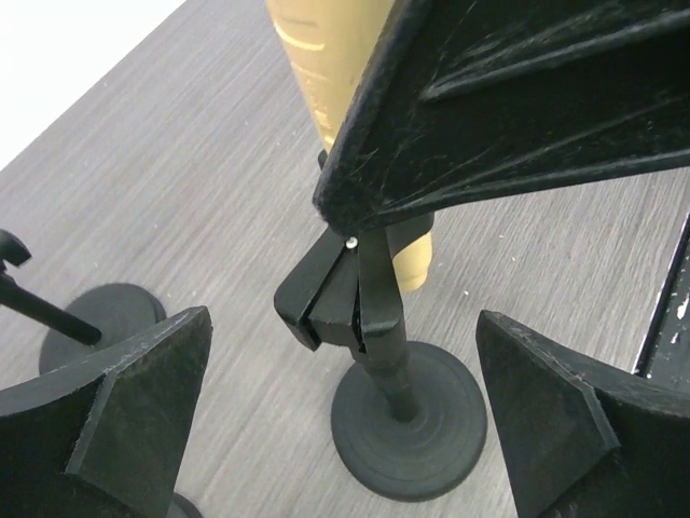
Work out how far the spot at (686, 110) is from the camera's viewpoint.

78 mm

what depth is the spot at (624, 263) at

358 mm

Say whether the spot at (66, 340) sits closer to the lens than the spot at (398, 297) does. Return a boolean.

False

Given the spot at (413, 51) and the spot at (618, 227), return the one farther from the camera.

The spot at (618, 227)

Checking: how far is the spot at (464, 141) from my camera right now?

88 mm

